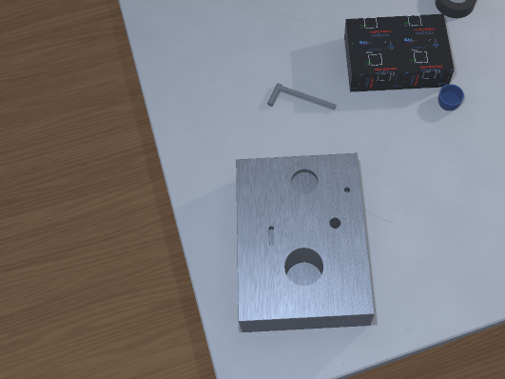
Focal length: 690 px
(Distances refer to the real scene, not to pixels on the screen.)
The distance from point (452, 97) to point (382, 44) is 4.5 in.
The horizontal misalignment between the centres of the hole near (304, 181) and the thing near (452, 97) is 9.2 in.
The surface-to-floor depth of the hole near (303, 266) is 2.1 in.
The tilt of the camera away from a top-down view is 23°.
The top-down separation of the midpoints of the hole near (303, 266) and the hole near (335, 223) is 2.4 in.
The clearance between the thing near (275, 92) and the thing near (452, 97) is 5.2 in.
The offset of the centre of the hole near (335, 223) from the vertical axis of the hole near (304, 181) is 2.4 in.
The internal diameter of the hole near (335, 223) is 0.5 in.
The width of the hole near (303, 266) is 1.7 in.
